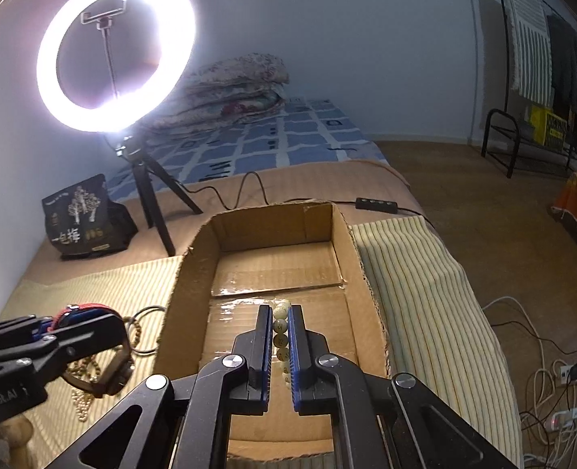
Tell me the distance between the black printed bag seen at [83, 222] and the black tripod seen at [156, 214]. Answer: That's roughly 7.4 inches.
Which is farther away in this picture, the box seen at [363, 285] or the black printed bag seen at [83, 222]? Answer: Looks like the black printed bag.
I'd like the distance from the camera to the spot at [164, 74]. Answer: It's 9.9 inches away.
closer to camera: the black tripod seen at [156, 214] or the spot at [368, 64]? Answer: The closer one is the black tripod seen at [156, 214].
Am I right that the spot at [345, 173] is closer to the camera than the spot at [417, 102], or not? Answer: yes
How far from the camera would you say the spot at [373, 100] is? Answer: 54.6 inches, roughly.
